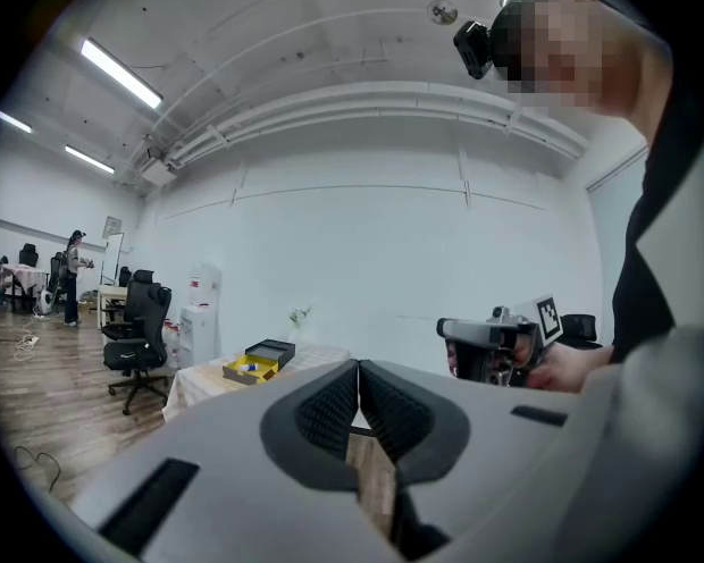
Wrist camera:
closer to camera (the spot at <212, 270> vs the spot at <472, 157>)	The spot at <472, 157>
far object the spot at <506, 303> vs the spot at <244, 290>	The spot at <244, 290>
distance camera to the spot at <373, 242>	1.36 m
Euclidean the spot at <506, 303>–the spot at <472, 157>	1.42 m
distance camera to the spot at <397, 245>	1.32 m
